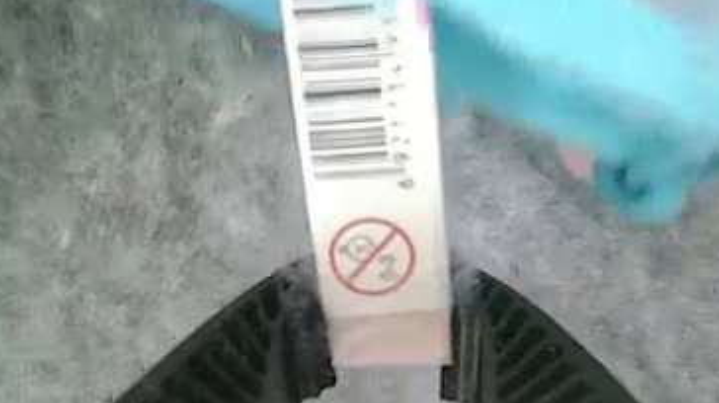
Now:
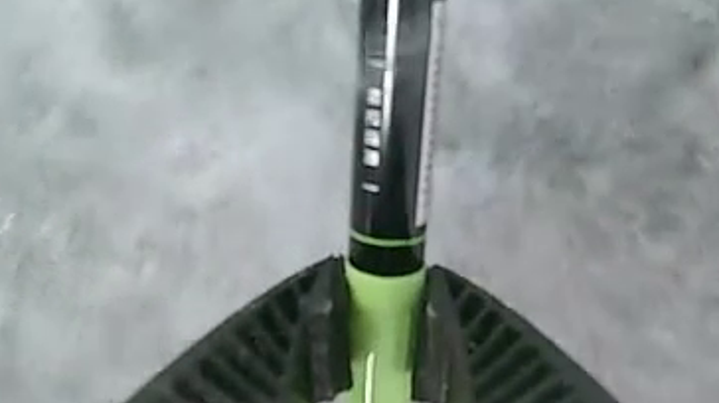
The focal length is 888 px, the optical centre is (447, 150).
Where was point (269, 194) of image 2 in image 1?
out of view
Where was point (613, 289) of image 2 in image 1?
out of view
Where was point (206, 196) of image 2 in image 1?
hidden
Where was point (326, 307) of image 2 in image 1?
on the gripper
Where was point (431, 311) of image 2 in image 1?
on the gripper
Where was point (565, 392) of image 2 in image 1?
on the gripper
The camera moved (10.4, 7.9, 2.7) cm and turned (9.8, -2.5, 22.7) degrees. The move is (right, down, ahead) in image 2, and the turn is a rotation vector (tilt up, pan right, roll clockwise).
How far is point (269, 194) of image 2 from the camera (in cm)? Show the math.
Same point in image 1: out of view, so can't triangulate
Depth: about 18.8 cm
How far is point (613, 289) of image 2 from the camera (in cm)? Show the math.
Same point in image 1: out of view, so can't triangulate
Depth: about 19.9 cm
